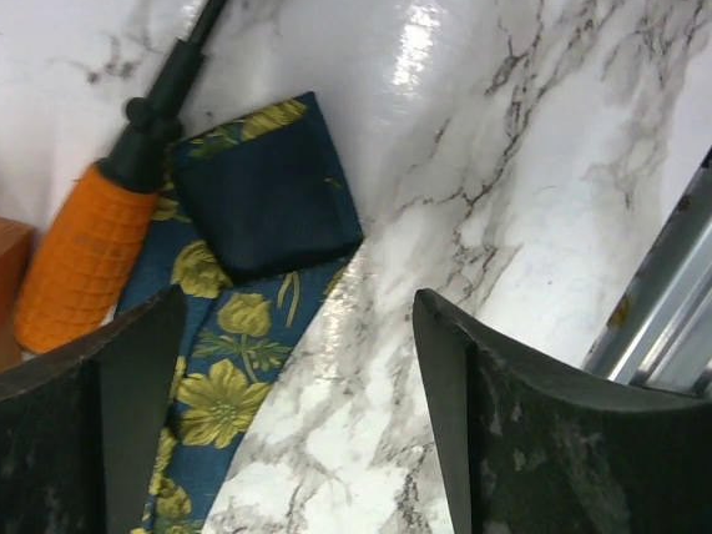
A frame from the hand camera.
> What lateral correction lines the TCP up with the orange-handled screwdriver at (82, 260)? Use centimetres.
6.2 centimetres left.
